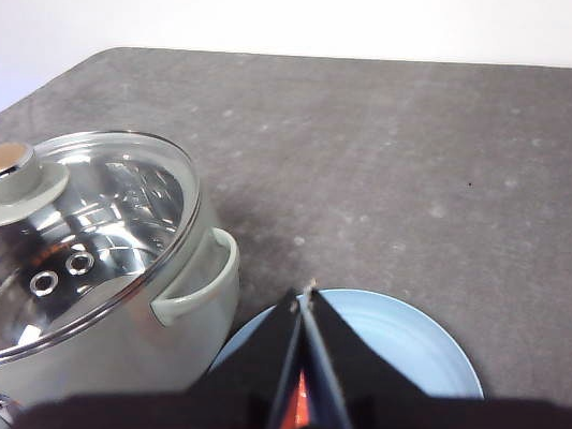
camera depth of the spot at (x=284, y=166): 23.6in.
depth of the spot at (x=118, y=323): 11.7in.
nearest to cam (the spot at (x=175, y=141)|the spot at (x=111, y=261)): The spot at (x=111, y=261).
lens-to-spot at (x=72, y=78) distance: 36.8in.
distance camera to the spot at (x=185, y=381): 14.1in.
